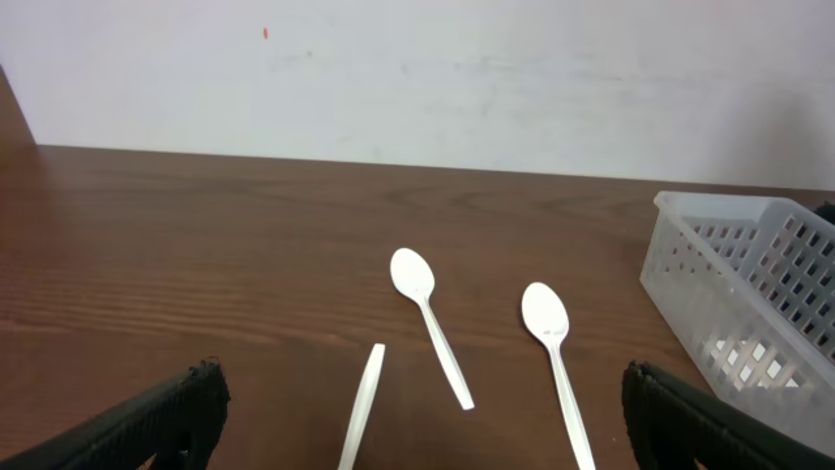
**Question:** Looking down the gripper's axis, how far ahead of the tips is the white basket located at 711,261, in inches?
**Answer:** 7.3 in.

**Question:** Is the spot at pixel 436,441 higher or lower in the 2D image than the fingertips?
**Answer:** Lower.

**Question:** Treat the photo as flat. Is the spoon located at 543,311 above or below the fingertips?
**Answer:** Above.

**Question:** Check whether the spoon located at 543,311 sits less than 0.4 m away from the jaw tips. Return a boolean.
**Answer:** True

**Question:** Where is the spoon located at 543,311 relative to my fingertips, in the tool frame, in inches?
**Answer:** Right: 4.1 in, down: 5.5 in, forward: 8.7 in.

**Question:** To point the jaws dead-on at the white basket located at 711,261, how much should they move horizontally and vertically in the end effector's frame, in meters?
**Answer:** Right: 0.203 m, down: 0.072 m.

